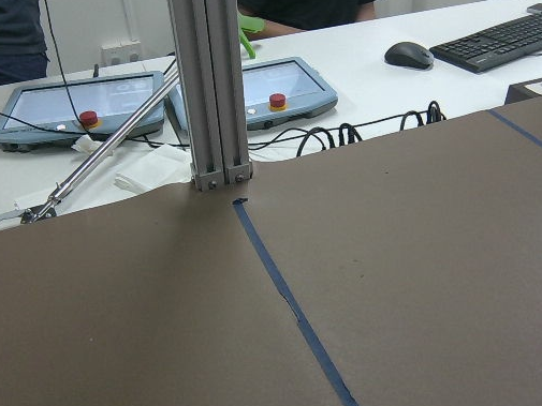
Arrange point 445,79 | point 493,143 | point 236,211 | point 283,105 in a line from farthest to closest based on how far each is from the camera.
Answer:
1. point 445,79
2. point 283,105
3. point 493,143
4. point 236,211

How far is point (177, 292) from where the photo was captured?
46.0 centimetres

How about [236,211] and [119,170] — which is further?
[119,170]

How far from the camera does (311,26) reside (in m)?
1.444

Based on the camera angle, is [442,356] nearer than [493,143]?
Yes

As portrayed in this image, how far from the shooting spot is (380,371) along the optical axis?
1.267ft

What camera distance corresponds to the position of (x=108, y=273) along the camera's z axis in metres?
0.482

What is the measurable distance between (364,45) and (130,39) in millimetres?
1426

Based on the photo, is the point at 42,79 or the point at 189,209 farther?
the point at 42,79

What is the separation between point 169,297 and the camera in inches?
17.93

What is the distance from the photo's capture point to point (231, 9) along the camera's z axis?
47.2cm

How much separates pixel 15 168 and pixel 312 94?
1.735 feet

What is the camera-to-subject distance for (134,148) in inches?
33.75

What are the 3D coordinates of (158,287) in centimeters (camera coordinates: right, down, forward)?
(-10.5, 7.9, 46.5)

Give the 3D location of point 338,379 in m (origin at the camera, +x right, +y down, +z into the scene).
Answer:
(0.052, 0.136, 0.382)

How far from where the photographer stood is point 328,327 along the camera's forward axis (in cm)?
42.2

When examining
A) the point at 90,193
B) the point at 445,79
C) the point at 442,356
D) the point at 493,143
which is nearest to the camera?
the point at 442,356

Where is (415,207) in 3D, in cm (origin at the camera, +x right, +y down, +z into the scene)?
(15.8, 0.5, 54.4)

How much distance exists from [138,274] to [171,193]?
0.129 meters

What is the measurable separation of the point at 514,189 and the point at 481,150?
85mm

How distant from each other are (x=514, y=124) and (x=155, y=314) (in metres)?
0.537

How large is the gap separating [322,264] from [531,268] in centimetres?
19.6

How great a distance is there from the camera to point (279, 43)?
1.233 m
